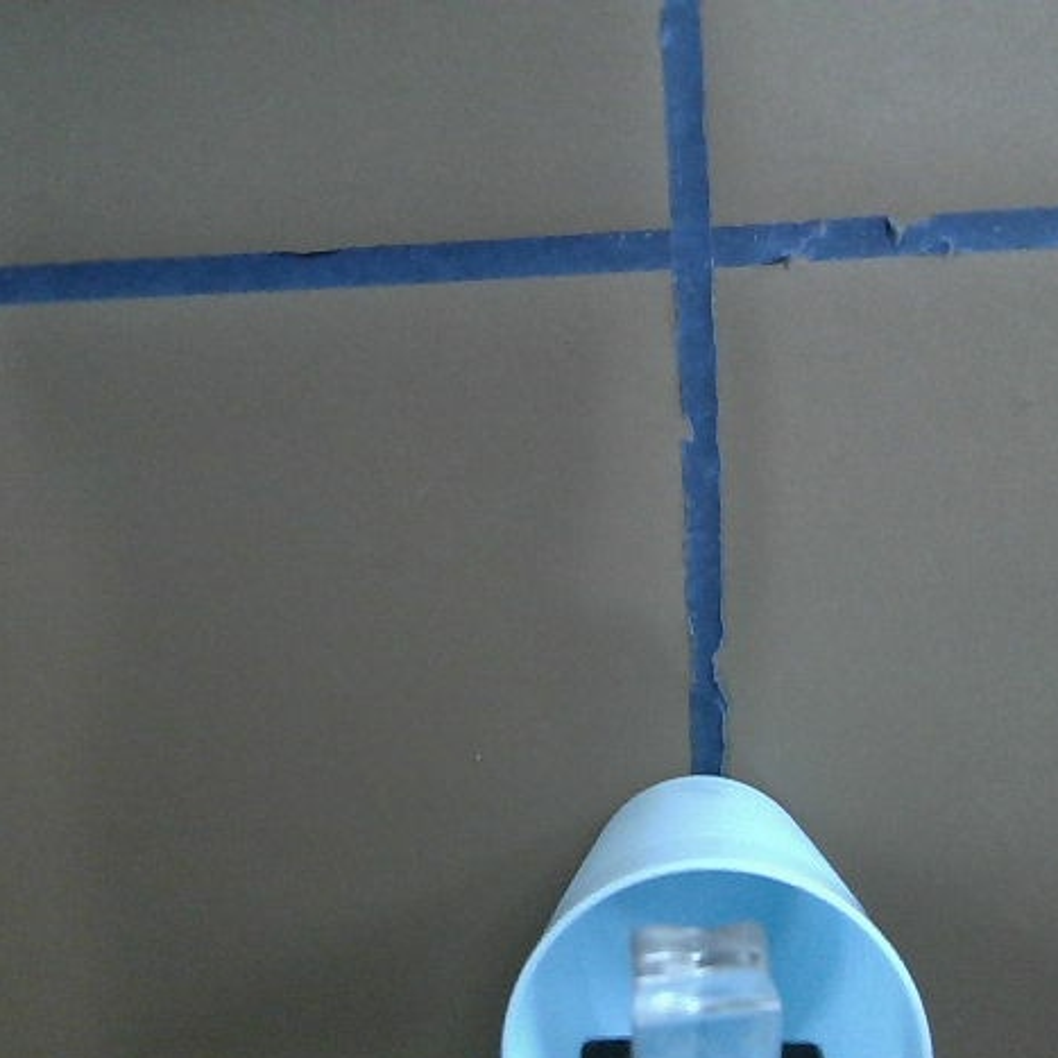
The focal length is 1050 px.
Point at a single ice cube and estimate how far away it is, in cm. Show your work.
Location: (703, 993)
Edges: (633, 1004), (780, 1004)
Span in the image = 780 - 633 = 147 px
Physical span ≈ 2.1 cm
Distance from the camera = focal length · physical span / span in the image = 1050 · 2.1 / 147 = 15.0 cm
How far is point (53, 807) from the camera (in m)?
0.278
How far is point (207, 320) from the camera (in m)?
0.264
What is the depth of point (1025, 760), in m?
0.264
